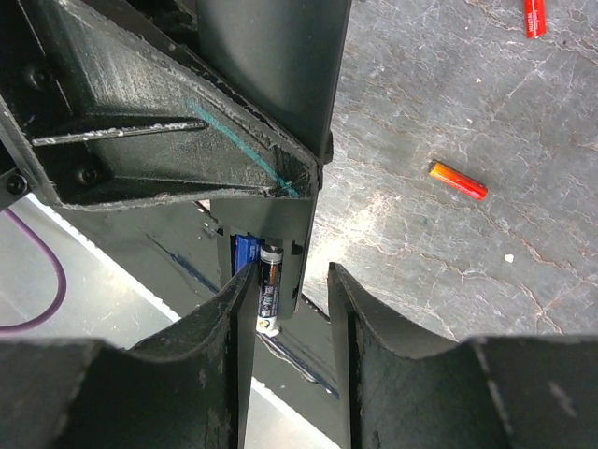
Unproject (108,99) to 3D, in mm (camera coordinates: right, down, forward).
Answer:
(-54, -36, 103)

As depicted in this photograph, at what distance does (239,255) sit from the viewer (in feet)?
0.476

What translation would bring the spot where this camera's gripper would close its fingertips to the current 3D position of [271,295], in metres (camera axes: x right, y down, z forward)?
(-0.009, 0.011, 0.005)

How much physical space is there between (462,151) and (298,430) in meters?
0.337

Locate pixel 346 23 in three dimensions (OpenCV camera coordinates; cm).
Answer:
(1.1, -4.7, 8.5)

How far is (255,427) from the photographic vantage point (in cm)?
41.9

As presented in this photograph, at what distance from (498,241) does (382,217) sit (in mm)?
90

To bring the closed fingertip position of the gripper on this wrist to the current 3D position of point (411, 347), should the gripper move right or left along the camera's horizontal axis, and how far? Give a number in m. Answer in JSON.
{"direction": "right", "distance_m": 0.023}

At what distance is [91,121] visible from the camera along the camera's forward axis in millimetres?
105

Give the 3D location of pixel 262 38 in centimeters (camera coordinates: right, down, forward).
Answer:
(-0.9, -4.6, 8.9)

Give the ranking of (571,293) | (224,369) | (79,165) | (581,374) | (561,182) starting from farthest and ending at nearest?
(571,293)
(561,182)
(79,165)
(224,369)
(581,374)

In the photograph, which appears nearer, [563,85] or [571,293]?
[563,85]

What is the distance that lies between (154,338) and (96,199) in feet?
0.193

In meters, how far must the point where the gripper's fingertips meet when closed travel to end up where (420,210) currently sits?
0.169

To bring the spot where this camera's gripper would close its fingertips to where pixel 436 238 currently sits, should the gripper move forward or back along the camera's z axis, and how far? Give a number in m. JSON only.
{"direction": "forward", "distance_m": 0.140}

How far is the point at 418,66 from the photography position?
0.248 meters

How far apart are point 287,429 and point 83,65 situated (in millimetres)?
416

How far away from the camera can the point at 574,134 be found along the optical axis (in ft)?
0.793

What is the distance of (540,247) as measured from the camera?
0.274 m

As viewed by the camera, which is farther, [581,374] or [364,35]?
[364,35]

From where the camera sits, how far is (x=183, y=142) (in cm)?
10.6

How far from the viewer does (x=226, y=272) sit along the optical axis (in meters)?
0.154

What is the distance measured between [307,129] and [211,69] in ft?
0.099

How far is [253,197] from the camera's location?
123 mm

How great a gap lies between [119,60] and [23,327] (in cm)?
28.7

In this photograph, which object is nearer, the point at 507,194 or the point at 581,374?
the point at 581,374

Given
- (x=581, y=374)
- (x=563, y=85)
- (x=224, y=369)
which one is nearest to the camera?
(x=581, y=374)
